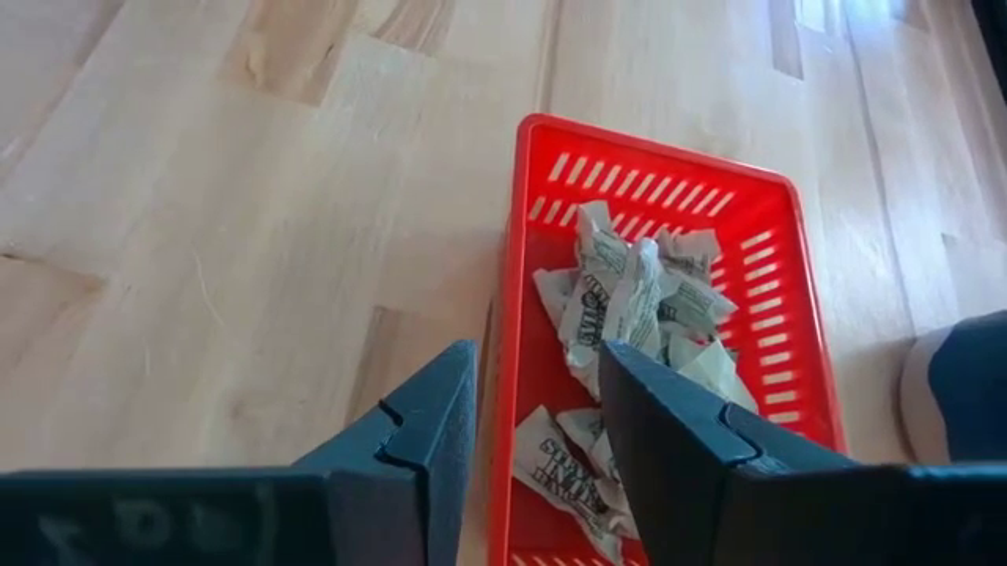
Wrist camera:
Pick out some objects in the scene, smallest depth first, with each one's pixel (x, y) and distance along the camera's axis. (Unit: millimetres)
- crumpled paper packet: [710, 365], 162 mm
- crumpled paper packet: [543, 463], 173 mm
- crumpled paper packet: [619, 290], 183 mm
- crumpled paper packet: [696, 305], 197 mm
- red plastic basket: [647, 186], 198 mm
- crumpled paper packet: [554, 288], 208 mm
- crumpled paper packet: [694, 253], 211 mm

